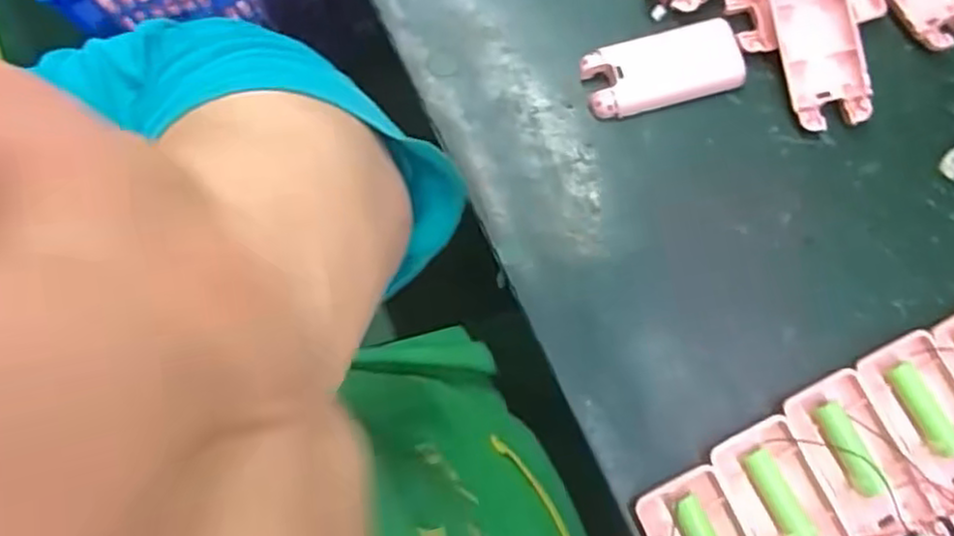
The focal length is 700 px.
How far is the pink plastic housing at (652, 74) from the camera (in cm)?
42.2
